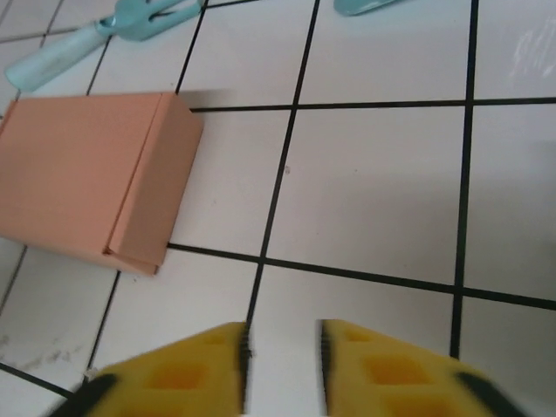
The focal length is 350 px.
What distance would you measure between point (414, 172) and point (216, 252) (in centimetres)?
12.0

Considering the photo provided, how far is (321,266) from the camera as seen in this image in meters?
0.18

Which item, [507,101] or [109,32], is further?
[109,32]

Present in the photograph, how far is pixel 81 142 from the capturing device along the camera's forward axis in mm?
217

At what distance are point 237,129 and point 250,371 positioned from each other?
0.487 feet

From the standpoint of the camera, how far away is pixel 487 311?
5.91 inches

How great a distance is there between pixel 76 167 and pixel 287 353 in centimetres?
16.7

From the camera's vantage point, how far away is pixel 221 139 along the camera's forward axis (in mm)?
234

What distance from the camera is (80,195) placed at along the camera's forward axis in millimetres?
201

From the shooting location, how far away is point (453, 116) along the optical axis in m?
0.18

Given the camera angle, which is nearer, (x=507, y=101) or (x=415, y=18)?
(x=507, y=101)

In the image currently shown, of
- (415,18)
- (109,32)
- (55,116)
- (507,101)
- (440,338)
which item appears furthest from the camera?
(109,32)

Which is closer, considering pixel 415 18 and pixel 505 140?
pixel 505 140

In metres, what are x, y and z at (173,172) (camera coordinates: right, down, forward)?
(-0.065, -0.022, 0.215)

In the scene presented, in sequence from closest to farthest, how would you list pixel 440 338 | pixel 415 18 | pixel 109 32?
pixel 440 338
pixel 415 18
pixel 109 32

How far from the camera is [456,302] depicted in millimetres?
155

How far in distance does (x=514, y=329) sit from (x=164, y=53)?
0.30 metres

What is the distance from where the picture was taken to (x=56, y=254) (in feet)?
0.82

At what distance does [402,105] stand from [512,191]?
0.07 meters

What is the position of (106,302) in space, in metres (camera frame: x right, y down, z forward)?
(-0.112, 0.061, 0.222)

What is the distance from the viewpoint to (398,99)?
0.652 feet

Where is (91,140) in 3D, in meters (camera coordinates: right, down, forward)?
(-0.117, -0.043, 0.215)

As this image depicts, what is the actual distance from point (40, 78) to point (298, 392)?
0.35 m
